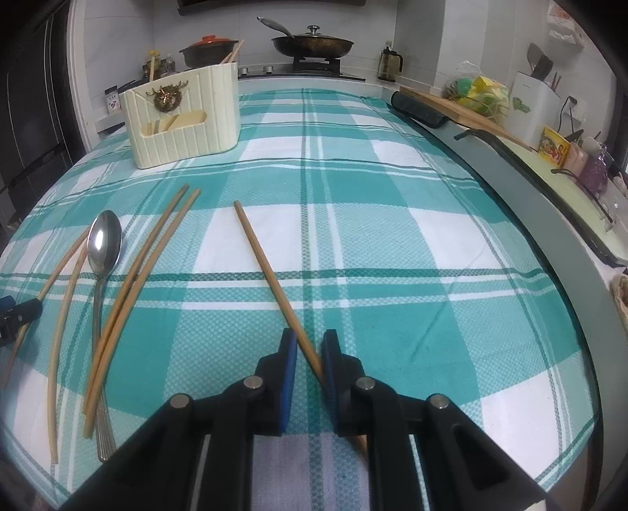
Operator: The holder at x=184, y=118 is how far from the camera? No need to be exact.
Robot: The distance between the lens and the holder at x=184, y=118 is 0.22 m.
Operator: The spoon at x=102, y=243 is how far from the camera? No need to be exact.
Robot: The distance between the lens and the spoon at x=102, y=243 is 0.14 m.
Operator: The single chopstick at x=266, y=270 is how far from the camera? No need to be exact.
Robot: The distance between the lens and the single chopstick at x=266, y=270 is 0.15 m.
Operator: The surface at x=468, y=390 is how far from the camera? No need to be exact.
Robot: The distance between the lens and the surface at x=468, y=390 is 0.10 m.
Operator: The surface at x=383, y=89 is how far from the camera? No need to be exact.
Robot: The distance between the lens and the surface at x=383, y=89 is 0.54 m.
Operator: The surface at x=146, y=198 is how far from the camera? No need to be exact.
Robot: The distance between the lens and the surface at x=146, y=198 is 0.21 m.
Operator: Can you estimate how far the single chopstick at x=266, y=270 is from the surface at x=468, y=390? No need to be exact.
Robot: Taking depth into account, the surface at x=468, y=390 and the single chopstick at x=266, y=270 are 0.14 m apart.
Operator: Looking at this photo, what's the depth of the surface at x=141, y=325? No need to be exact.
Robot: The image puts the surface at x=141, y=325 at a depth of 0.12 m.
